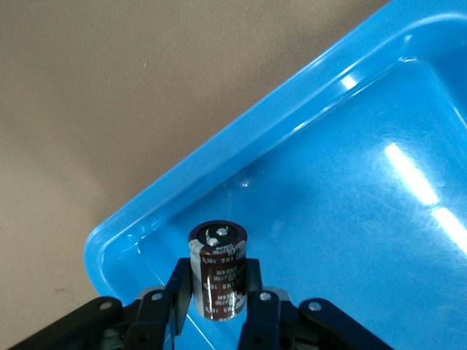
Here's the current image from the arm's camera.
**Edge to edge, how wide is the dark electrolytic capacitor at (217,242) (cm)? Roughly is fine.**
3 cm.

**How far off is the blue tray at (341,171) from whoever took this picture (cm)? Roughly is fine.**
16 cm.

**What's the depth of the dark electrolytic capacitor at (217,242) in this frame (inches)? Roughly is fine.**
6 in.

